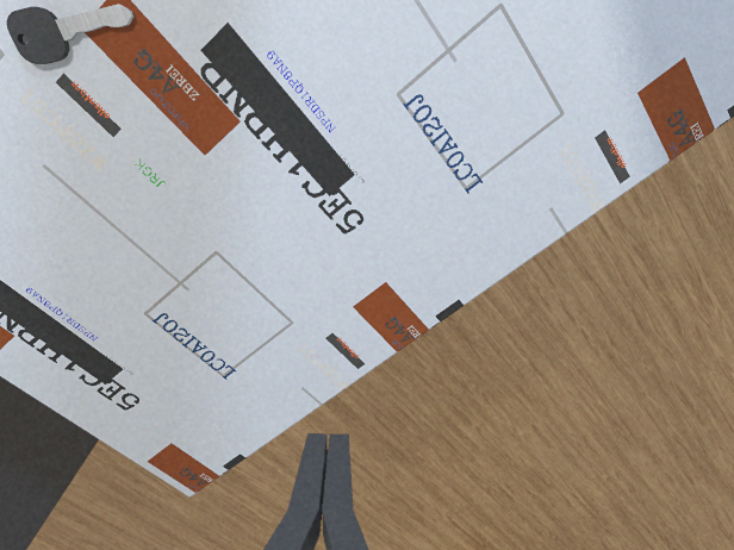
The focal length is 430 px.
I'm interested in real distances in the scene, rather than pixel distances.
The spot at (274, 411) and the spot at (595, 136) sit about 0.231 m from each other.
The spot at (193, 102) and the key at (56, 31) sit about 0.055 m from each other.
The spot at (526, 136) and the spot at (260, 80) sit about 0.124 m from each other.
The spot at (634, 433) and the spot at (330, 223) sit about 1.805 m from each other.
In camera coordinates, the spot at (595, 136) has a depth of 0.203 m.
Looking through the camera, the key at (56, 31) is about 0.169 m away.
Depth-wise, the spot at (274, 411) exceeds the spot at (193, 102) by 0.076 m.
